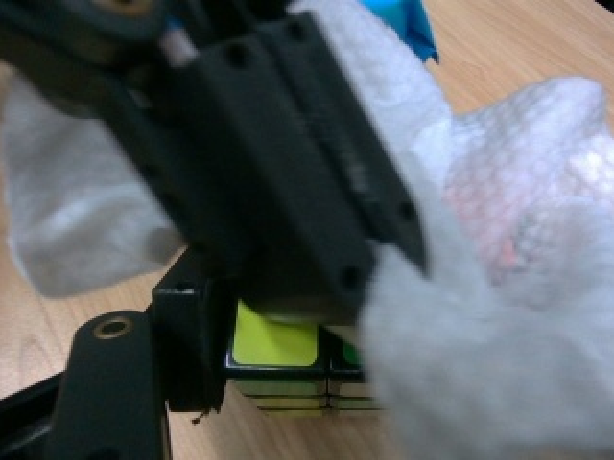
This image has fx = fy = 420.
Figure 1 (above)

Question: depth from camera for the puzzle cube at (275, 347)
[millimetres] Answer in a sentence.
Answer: The estimated depth of the puzzle cube at (275, 347) from the camera is 73 mm.

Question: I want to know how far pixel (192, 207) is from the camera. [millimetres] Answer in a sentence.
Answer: The depth of pixel (192, 207) is 45 mm.

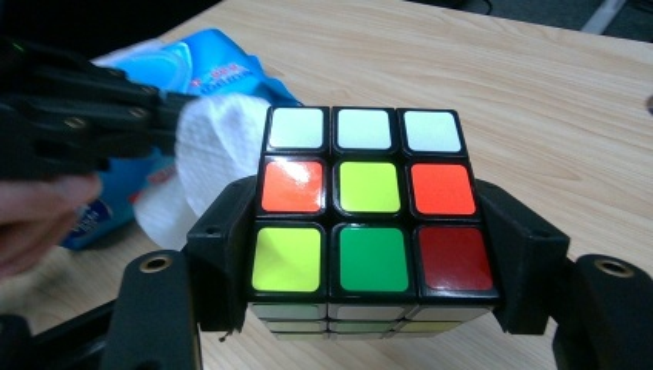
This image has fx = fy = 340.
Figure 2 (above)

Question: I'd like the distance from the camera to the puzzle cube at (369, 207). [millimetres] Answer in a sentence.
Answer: From the viewpoint of this photo, the puzzle cube at (369, 207) is 72 mm away.

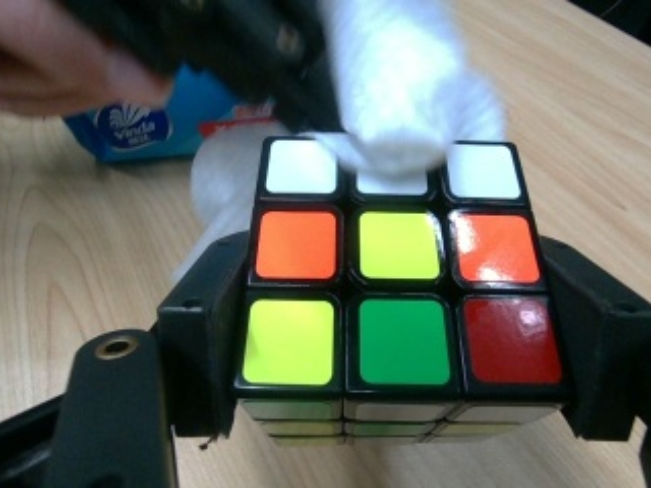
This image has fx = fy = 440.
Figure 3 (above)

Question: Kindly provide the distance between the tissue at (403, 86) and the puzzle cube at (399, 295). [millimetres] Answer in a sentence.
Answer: Between the tissue at (403, 86) and the puzzle cube at (399, 295), the distance is 50 mm.

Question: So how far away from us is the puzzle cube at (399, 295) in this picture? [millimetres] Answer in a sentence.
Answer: The depth of the puzzle cube at (399, 295) is 71 mm.

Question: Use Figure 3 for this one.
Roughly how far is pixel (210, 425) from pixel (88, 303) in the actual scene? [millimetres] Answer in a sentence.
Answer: The real-world distance between pixel (210, 425) and pixel (88, 303) is approximately 151 mm.

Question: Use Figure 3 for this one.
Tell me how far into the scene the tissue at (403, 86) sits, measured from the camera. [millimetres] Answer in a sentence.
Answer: The tissue at (403, 86) is at a depth of 96 mm.

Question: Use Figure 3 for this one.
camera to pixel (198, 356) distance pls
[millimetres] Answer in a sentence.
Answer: Pixel (198, 356) lies at roughly 60 mm from the camera.

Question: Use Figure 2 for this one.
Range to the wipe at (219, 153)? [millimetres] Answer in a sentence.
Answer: Looking through the camera, the wipe at (219, 153) is about 140 mm away.

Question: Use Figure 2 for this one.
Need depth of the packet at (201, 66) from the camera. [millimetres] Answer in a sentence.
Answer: The distance between the lens and the packet at (201, 66) is 252 mm.

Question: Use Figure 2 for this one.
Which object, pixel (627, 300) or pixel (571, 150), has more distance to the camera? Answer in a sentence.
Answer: Depth comparison of pixel (627, 300) and pixel (571, 150): the farther is pixel (571, 150).

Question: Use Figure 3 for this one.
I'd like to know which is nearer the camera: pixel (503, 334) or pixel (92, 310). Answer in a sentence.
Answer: Weighing pixel (503, 334) against pixel (92, 310) for camera distance, the nearer is pixel (503, 334).

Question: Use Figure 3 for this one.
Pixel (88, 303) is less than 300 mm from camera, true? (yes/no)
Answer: Yes.

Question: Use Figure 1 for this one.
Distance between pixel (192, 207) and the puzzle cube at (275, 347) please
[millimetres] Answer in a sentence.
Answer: The Euclidean distance from pixel (192, 207) to the puzzle cube at (275, 347) measures 37 mm.

